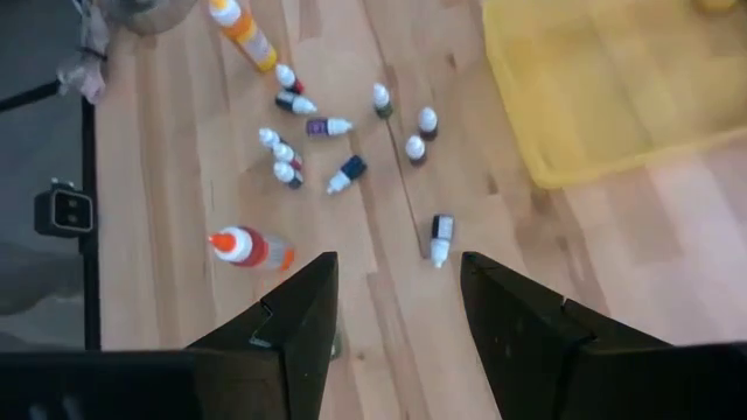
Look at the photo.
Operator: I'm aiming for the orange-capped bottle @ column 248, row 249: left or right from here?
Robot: Left.
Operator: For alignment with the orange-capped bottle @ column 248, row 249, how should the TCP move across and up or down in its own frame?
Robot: Left by 4.4 inches / down by 3.3 inches.
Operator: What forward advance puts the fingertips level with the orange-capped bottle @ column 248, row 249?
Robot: 7.2 inches.
